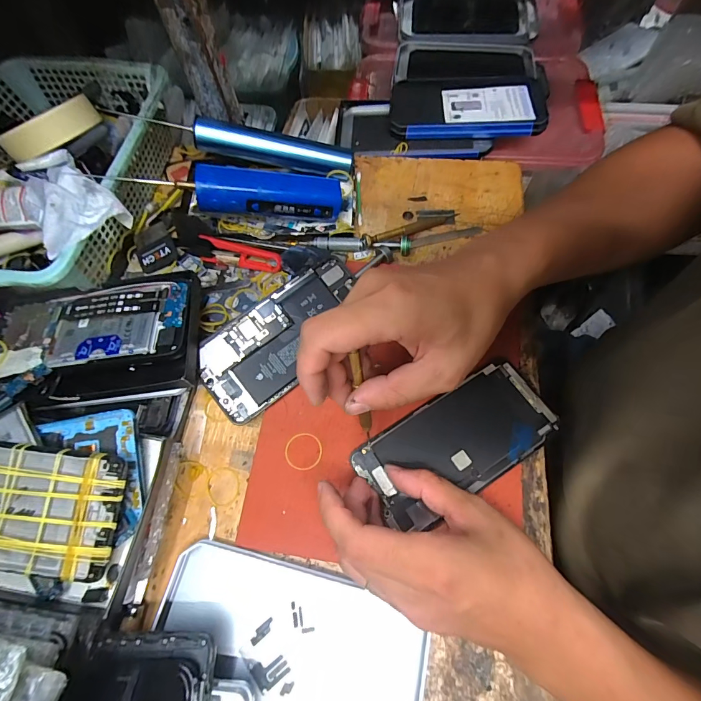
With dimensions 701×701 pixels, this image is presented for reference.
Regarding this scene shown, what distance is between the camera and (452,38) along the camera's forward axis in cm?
50.1

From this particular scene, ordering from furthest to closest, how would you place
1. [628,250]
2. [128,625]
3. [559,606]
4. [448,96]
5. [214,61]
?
[448,96] → [214,61] → [628,250] → [128,625] → [559,606]

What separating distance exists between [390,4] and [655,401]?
652 millimetres

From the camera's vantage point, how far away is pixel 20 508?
0.727 feet

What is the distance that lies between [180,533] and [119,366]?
135 millimetres

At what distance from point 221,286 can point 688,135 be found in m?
0.381

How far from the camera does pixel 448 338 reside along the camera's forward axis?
0.203 m

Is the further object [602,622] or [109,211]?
[109,211]

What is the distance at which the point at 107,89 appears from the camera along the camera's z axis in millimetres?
392

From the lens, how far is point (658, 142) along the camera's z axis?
0.889ft

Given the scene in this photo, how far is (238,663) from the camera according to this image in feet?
0.795

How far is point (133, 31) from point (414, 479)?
0.768 metres

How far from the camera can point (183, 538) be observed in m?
0.276

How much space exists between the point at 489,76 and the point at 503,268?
373 mm

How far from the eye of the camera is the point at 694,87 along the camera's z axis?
488 millimetres

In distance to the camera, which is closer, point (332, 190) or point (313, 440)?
point (313, 440)

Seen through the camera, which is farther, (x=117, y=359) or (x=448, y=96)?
(x=448, y=96)

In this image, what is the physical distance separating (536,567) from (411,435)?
0.373ft

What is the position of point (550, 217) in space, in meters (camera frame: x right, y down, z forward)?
(0.136, -0.090, 0.252)

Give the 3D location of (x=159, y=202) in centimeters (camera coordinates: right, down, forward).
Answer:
(-20.4, -15.8, 39.4)

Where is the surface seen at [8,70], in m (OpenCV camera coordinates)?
(-0.349, -0.287, 0.378)

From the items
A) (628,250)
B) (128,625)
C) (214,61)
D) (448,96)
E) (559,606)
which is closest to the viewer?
(559,606)

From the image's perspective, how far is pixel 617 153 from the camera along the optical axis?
11.26 inches
